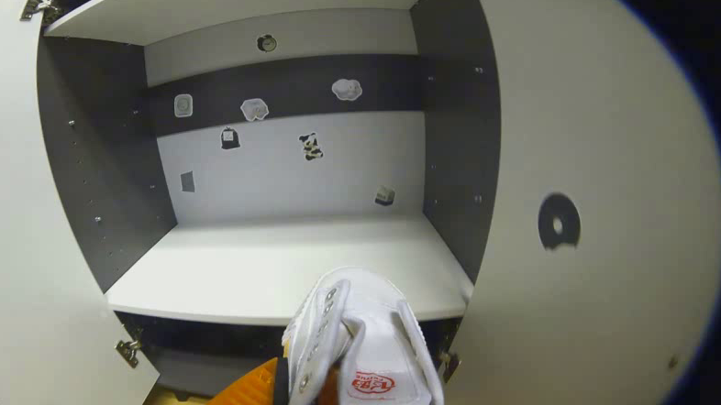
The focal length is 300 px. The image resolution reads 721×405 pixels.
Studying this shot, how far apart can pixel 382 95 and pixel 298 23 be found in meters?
0.203

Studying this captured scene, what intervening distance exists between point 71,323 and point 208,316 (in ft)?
0.596

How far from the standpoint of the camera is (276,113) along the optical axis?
1.538 feet

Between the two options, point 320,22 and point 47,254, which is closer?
point 47,254

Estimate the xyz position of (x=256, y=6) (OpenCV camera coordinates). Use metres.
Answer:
(-0.141, -0.375, 0.364)

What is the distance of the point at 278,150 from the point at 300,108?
0.093 m

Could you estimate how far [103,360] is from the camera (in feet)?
0.709

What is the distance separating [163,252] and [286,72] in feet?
1.339

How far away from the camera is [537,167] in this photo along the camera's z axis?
19.1cm

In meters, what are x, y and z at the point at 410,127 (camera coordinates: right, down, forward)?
(0.091, -0.146, 0.496)

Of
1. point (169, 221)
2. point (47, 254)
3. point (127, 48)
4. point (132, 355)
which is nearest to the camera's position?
point (47, 254)

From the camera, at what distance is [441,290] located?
0.325 meters

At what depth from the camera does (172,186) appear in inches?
19.47

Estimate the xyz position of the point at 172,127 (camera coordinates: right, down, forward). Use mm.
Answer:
(-338, -170, 453)

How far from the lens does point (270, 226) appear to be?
19.81 inches

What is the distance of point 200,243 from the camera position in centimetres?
44.2

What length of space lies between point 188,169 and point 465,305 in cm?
52.4

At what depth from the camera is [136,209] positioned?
1.254 ft

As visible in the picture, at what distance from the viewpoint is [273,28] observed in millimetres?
410

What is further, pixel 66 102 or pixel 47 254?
pixel 66 102

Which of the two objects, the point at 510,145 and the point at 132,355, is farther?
the point at 132,355

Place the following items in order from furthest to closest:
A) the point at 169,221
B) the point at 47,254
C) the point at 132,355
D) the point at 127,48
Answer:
the point at 169,221, the point at 127,48, the point at 132,355, the point at 47,254

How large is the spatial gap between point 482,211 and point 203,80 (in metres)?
0.494
